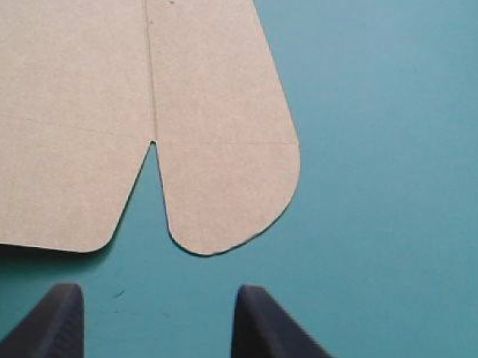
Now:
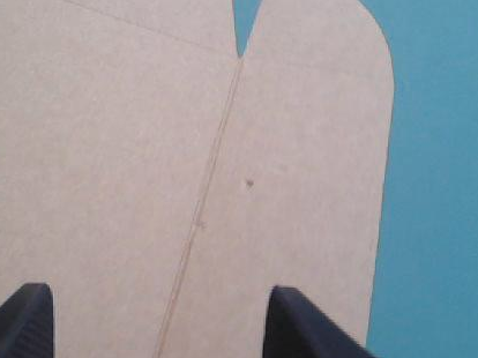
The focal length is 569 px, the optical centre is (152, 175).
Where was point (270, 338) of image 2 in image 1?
on the gripper
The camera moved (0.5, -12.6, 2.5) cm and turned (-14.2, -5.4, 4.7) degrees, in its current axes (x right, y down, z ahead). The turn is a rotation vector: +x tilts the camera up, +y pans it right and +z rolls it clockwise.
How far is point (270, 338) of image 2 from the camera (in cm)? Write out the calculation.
Match in image 1: it moves with the camera, so can't triangulate
Depth by eye: about 11.5 cm
